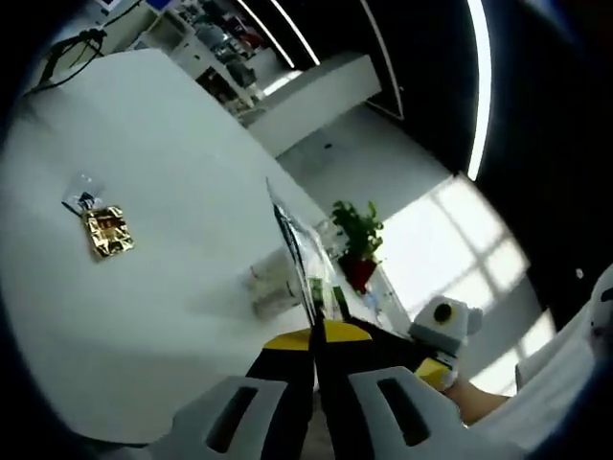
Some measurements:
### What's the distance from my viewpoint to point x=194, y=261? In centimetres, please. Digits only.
26.5

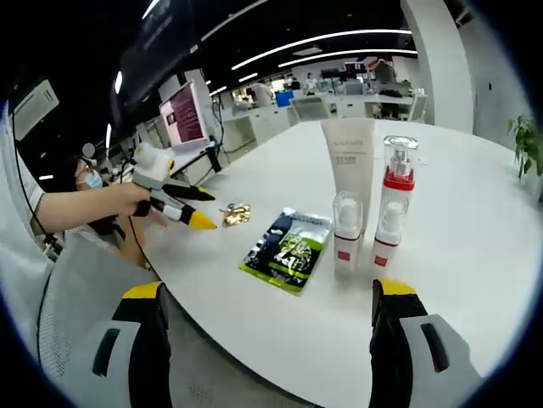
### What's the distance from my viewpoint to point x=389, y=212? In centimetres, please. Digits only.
13.7

